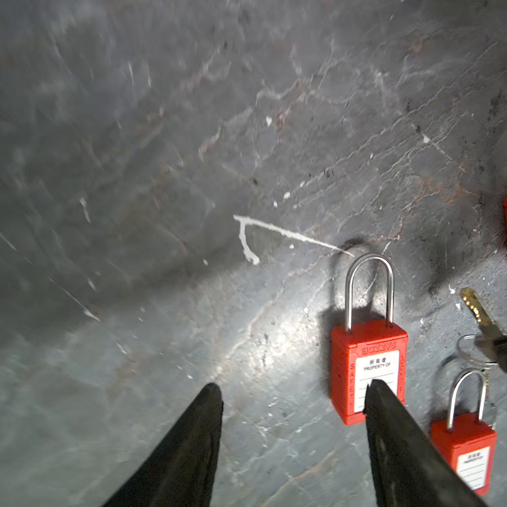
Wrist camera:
Q1. Camera view: the red safety padlock at pixel (x=369, y=345) left or right of the gripper?
A1. right

Q2. By how much should the gripper move forward to bring its tips level with the red safety padlock at pixel (x=369, y=345) in mm?
A2. 50

